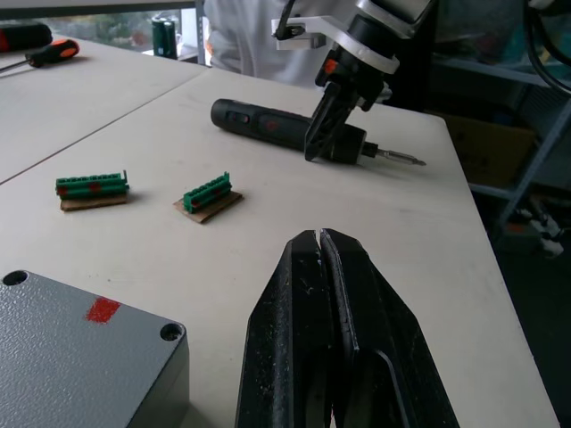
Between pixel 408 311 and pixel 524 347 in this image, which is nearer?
pixel 408 311

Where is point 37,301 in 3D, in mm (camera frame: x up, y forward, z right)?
(-33, 128, -92)

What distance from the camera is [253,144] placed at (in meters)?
0.375

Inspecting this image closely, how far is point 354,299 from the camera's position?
0.065 m

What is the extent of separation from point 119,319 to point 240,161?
0.766 ft

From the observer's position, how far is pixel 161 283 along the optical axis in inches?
8.38

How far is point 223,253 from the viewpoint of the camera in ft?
0.791

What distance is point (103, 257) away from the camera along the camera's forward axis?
223 mm

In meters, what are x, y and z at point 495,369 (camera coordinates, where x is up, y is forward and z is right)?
(-0.089, 0.197, 0.119)

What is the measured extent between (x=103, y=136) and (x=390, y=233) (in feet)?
0.948

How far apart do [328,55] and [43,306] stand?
30.0 centimetres

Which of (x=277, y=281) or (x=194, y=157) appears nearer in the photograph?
(x=277, y=281)

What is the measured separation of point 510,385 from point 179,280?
0.651 ft

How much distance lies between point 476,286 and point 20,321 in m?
0.264

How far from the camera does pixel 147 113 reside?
405 millimetres

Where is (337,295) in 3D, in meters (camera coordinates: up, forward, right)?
(-0.016, 0.068, 0.010)

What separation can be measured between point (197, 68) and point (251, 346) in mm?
587

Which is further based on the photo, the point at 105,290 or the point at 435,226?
the point at 435,226

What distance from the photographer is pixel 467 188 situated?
363 mm

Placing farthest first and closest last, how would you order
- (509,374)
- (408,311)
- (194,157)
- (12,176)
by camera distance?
(194,157) → (12,176) → (509,374) → (408,311)

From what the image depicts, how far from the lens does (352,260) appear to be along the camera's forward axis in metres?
0.075

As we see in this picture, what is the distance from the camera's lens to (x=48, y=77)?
0.452 m

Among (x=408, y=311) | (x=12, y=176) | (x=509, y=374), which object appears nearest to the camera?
(x=408, y=311)
